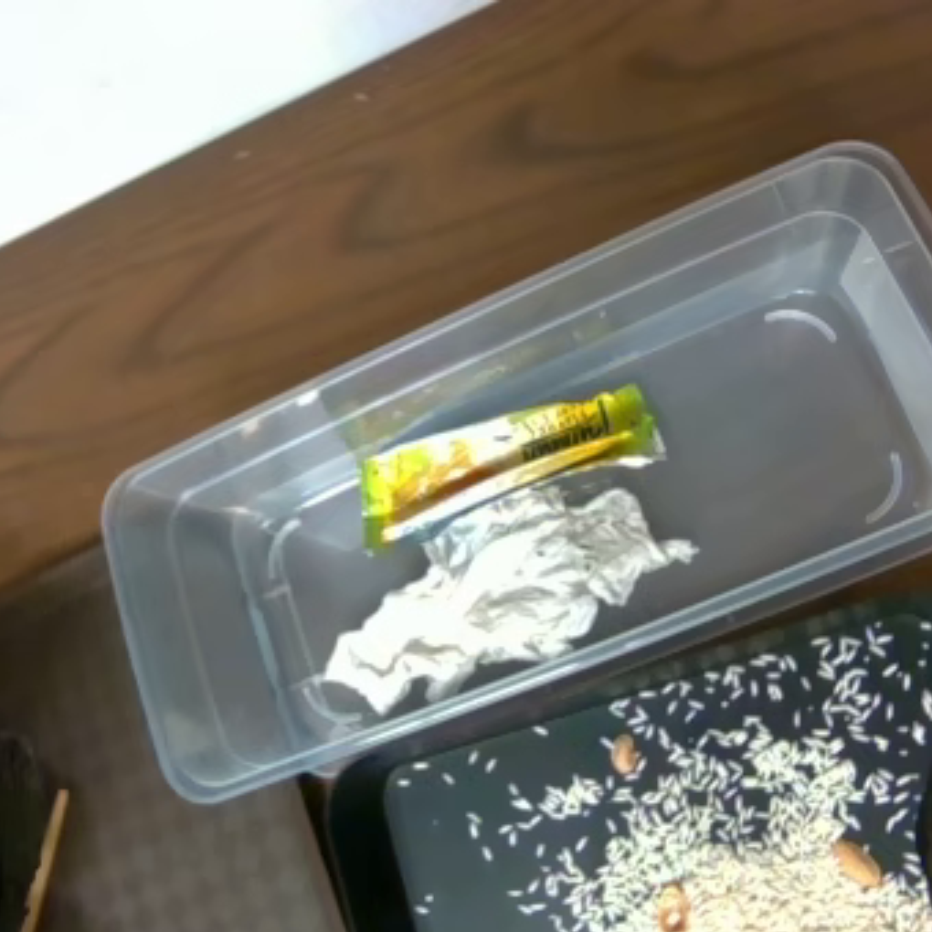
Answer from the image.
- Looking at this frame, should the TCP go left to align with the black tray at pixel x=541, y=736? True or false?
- false
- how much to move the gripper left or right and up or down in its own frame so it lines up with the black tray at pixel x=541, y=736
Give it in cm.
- right by 3.0 centimetres / down by 18.9 centimetres
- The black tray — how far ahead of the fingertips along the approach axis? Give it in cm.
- about 23.8 centimetres
